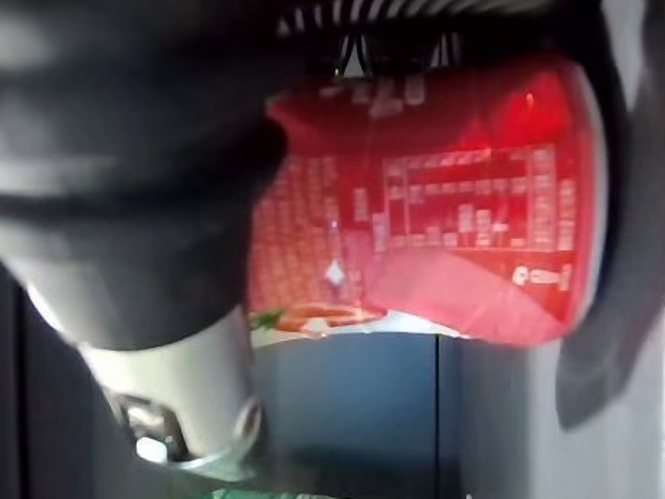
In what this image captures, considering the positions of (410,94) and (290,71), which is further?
(410,94)

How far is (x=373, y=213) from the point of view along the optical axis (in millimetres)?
84

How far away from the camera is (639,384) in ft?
0.225

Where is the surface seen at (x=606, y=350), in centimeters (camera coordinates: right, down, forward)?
(4.9, 1.8, 8.0)

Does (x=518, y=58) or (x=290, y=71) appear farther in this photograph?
(x=518, y=58)

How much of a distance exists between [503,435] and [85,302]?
0.143 meters

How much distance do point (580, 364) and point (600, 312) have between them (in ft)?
0.047

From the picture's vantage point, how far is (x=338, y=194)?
0.277ft

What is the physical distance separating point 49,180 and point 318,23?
0.061m

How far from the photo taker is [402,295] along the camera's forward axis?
0.088 m

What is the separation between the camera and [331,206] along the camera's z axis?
85 mm

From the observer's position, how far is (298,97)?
0.288 ft

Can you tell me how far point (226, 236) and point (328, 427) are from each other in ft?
0.946

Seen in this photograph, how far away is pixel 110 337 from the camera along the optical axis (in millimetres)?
66

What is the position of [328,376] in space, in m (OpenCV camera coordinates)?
(-0.003, 0.093, 0.321)

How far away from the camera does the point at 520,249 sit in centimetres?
8.0

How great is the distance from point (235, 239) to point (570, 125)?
0.059m

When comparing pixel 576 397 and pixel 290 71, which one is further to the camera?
pixel 576 397

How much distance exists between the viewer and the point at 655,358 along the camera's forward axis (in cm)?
6.4

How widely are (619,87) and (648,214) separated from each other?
2.3 cm

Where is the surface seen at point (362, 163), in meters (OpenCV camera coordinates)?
(0.006, -0.017, 0.083)
